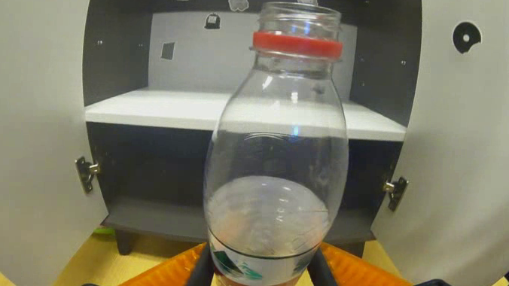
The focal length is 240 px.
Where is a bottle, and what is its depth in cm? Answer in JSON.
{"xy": [277, 164], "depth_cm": 7.9}
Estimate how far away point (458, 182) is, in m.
0.186
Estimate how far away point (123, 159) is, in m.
0.392
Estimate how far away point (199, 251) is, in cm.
12.4
